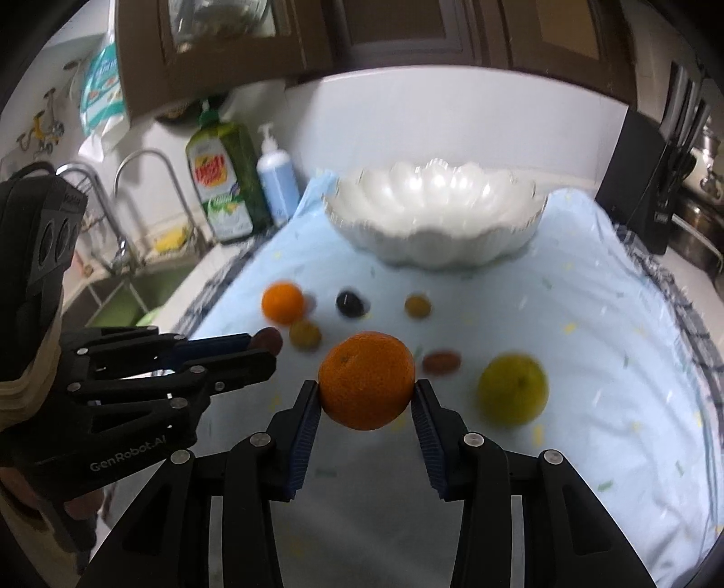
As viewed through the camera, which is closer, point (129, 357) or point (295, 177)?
point (129, 357)

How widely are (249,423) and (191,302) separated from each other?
0.23m

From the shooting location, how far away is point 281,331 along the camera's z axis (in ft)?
0.85

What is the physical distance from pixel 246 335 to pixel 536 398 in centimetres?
17.6

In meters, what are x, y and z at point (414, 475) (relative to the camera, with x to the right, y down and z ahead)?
(0.029, 0.100, 0.147)

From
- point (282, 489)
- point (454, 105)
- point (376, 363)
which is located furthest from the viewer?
point (454, 105)

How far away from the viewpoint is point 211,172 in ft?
1.18

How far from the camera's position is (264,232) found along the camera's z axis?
0.45 meters

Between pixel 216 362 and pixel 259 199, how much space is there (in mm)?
396

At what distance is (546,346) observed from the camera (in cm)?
19.6

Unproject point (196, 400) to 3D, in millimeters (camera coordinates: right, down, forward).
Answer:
(-67, 35, 91)

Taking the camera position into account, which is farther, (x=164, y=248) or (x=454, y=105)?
(x=164, y=248)

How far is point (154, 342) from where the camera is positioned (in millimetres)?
120

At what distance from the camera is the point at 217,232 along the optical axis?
43.6 centimetres

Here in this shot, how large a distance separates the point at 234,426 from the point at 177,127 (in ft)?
1.94

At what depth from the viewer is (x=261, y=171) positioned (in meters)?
0.40

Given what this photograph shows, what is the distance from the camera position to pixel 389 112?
0.38 meters
